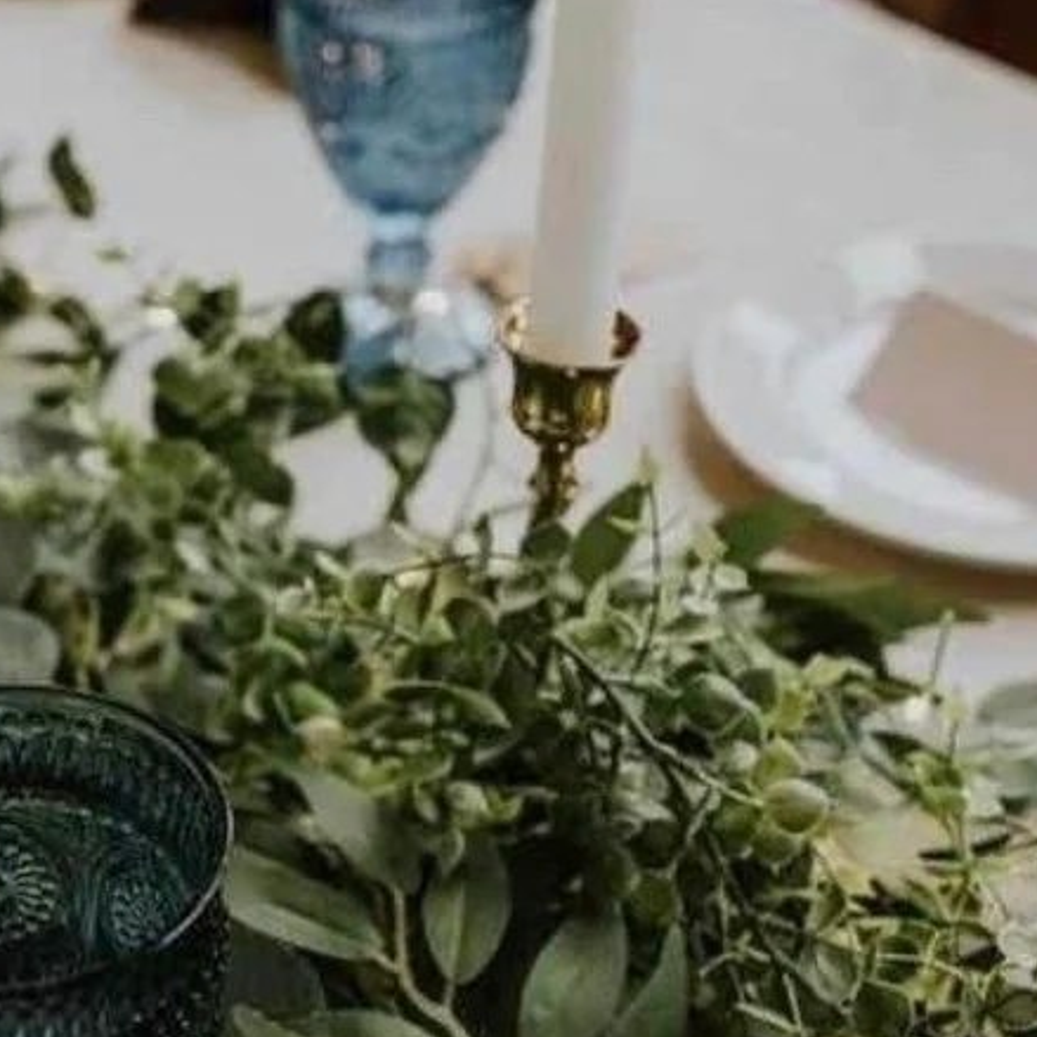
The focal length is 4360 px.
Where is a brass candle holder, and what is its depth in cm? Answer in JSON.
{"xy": [561, 407], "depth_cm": 105.0}
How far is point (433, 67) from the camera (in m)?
1.391
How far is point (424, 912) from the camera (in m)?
1.042
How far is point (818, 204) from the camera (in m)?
1.535
